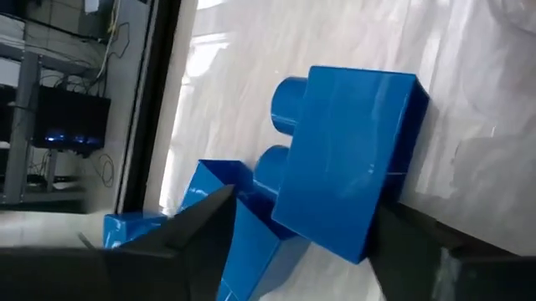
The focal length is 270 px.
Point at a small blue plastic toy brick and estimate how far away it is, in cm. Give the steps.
Pixel: (350, 111)
Edge pixels: (308, 238), (359, 70)
Size in pixels = sqrt((359 - 308)**2 + (238 - 70)**2) = 176 px
Physical size ~ 5.7 cm
Distance from the camera = focal length * physical size / size in pixels = 270 * 5.7 / 176 = 8.7 cm
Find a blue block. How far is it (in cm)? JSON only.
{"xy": [127, 226], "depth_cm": 18.3}
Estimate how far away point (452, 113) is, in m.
0.103
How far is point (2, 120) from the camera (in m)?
1.980
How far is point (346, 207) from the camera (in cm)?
8.4
